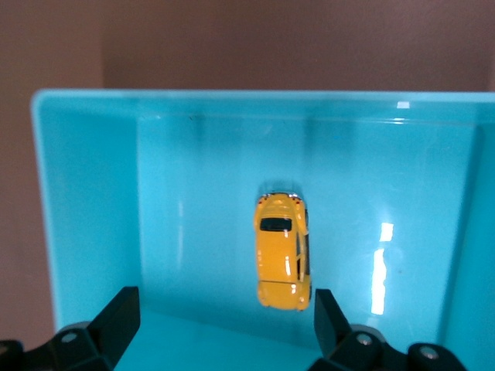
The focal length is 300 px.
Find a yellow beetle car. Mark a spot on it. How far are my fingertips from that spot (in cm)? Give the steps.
Where the fingertips would meet: at (229, 295), depth ≈ 16.4 cm
Yellow beetle car: at (281, 214), depth ≈ 24.4 cm
Ahead = object depth − fingertip depth = 24.4 − 16.4 = 8.0 cm
Right of the fingertips ≈ 3.7 cm
Down from the fingertips ≈ -3.7 cm
Distance = √(ahead² + right² + down²) = √(8.0² + 3.7² + (-3.7)²) = 9.6 cm
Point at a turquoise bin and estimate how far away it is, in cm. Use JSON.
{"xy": [153, 177], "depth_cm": 30.4}
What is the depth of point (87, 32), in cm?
29.5
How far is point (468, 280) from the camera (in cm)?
22.0
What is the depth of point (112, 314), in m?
0.121
